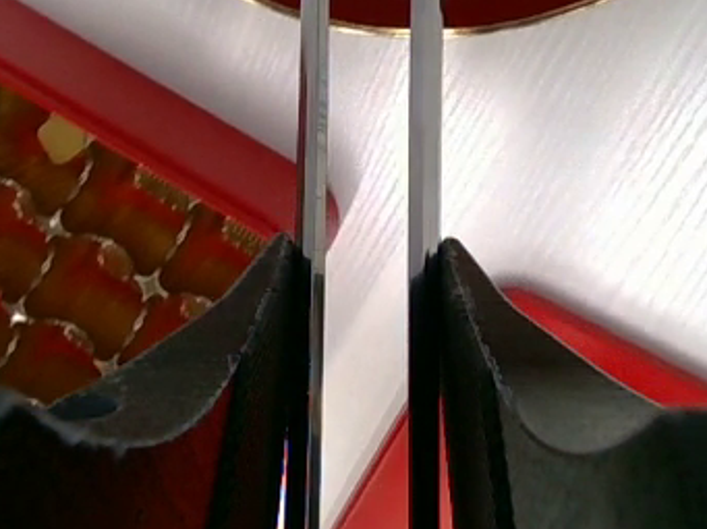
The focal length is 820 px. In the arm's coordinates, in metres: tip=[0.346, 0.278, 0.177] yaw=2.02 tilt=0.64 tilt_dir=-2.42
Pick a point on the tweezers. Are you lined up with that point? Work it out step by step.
Tweezers: at (303, 490)
Going straight down, the gripper lands at: (461, 89)
Error right in the picture ~ -0.002 m
Error up in the picture ~ -0.027 m
Picture right, in the arm's axes = (cos(yaw), sin(yaw)) = (cos(2.02), sin(2.02)) = (-0.434, 0.901)
Picture up, in the arm's axes = (-sin(yaw), cos(yaw)) = (-0.901, -0.434)
Move = error right * picture right + error up * picture up = -0.002 * (-0.434, 0.901) + (-0.027) * (-0.901, -0.434) = (0.025, 0.010) m
New position = tip + move = (0.346, 0.278) + (0.025, 0.010) = (0.371, 0.288) m
Distance to move = sqrt(0.025**2 + 0.010**2) = 0.027 m
Lined up (within 0.02 m)? 0.027 >= 0.02, so no
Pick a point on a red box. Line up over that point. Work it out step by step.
Red box: at (86, 175)
Going straight down, the gripper lands at: (461, 89)
Error right in the picture ~ -0.135 m
Error up in the picture ~ -0.031 m
Picture right, in the arm's axes = (cos(yaw), sin(yaw)) = (cos(2.02), sin(2.02)) = (-0.434, 0.901)
Picture up, in the arm's axes = (-sin(yaw), cos(yaw)) = (-0.901, -0.434)
Move = error right * picture right + error up * picture up = -0.135 * (-0.434, 0.901) + (-0.031) * (-0.901, -0.434) = (0.087, -0.108) m
New position = tip + move = (0.346, 0.278) + (0.087, -0.108) = (0.433, 0.170) m
Distance to move = sqrt(0.087**2 + (-0.108)**2) = 0.139 m
Already lined up (within 0.02 m)? 0.139 >= 0.02, so no
